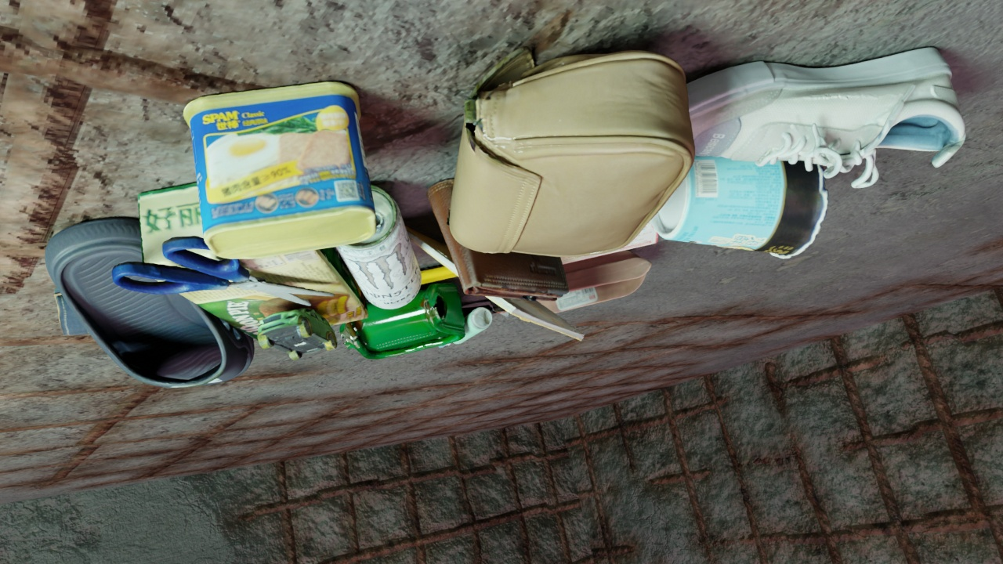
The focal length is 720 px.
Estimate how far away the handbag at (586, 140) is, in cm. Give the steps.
Edges: (458, 153), (694, 153)
Actual size across the view ≈ 16.1 cm
Size in pixels = 694 - 458 = 236 px
Distance = focal length · actual size / size in pixels = 720 · 16.1 / 236 = 49.1 cm
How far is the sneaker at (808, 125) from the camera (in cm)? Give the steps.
Edges: (693, 134), (959, 111)
Actual size across the view ≈ 20.0 cm
Size in pixels = √((959 - 693)² + (134 - 111)²) = 267 px
Distance = focal length · actual size / size in pixels = 720 · 20.0 / 267 = 53.9 cm
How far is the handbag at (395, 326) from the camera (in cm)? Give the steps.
Edges: (345, 343), (462, 304)
Actual size across the view ≈ 14.3 cm
Size in pixels = √((462 - 345)² + (343 - 304)²) = 123 px
Distance = focal length · actual size / size in pixels = 720 · 14.3 / 123 = 83.7 cm
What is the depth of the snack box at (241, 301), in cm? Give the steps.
Edges: (138, 195), (366, 316)
Actual size across the view ≈ 21.6 cm
Size in pixels = √((366 - 138)² + (316 - 195)²) = 258 px
Distance = focal length · actual size / size in pixels = 720 · 21.6 / 258 = 60.3 cm
